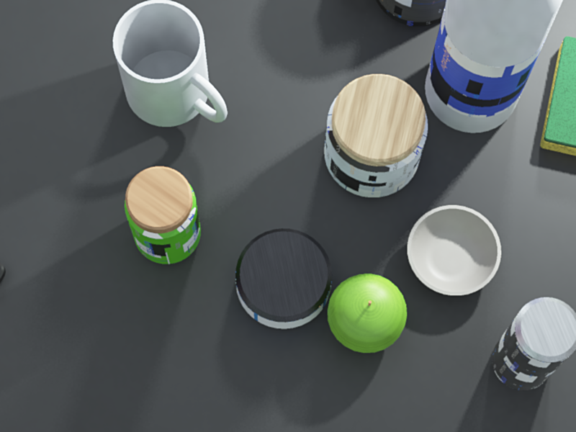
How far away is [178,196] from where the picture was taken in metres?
1.191

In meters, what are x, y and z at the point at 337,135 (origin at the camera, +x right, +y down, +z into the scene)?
(0.042, -0.069, 1.222)

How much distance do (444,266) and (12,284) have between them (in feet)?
1.274

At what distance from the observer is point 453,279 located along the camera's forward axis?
4.198 ft

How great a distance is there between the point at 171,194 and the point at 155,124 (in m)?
0.148

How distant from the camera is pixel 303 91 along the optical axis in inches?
52.60

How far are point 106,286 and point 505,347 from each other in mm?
359

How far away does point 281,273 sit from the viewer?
4.093ft

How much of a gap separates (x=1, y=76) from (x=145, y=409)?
1.130 ft

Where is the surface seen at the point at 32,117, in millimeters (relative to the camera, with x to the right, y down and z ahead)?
(-237, -91, 1326)

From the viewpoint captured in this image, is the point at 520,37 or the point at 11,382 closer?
the point at 520,37

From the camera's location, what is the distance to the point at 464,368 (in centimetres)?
126.0

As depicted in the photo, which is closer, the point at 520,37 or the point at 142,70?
the point at 520,37

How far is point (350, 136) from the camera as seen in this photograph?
4.005 ft

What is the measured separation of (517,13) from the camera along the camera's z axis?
109.3cm

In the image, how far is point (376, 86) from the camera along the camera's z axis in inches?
48.61

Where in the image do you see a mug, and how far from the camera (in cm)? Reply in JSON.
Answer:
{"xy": [164, 54], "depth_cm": 134.1}

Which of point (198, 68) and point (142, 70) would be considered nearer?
point (198, 68)
